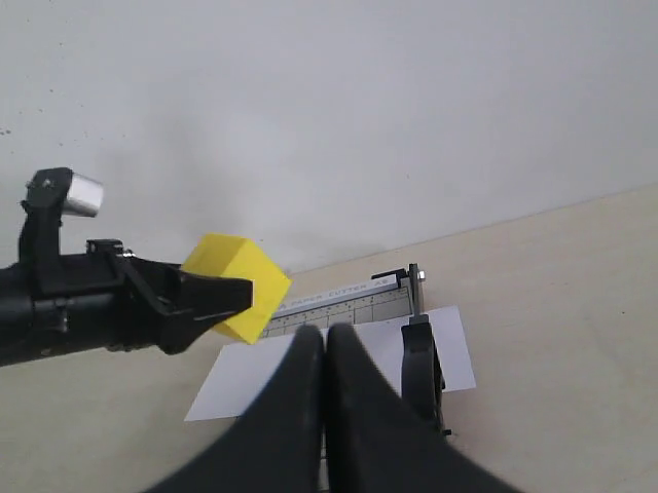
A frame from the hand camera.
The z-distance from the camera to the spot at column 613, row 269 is 20.8 inches.
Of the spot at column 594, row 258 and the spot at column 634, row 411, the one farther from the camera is the spot at column 594, row 258.
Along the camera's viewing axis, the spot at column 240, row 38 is 23.7 inches out.
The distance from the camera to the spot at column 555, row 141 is 24.8 inches.
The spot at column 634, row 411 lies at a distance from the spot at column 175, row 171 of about 22.7 inches.
